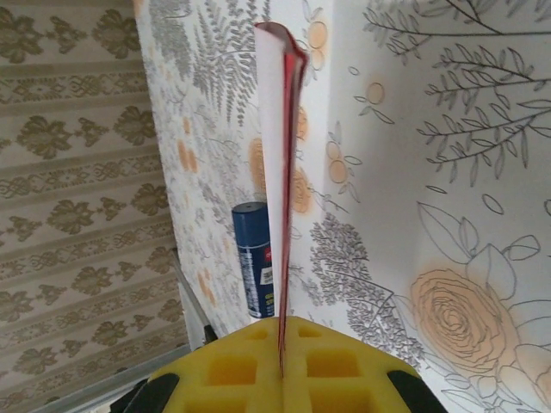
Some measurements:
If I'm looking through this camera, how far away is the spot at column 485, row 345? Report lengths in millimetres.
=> 113
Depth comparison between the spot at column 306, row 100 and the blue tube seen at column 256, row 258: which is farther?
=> blue tube seen at column 256, row 258
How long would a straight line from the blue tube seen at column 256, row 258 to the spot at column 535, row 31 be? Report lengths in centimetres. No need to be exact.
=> 19
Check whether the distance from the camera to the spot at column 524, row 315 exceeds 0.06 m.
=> Yes
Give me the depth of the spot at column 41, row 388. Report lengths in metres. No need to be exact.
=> 0.68
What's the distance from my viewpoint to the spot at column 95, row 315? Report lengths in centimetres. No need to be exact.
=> 68
